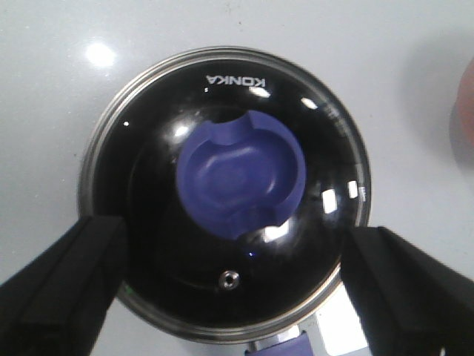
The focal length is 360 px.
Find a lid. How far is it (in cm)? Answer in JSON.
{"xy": [224, 144], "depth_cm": 17.4}
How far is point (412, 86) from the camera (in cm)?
33.8
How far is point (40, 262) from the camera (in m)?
0.088
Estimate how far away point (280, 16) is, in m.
0.337
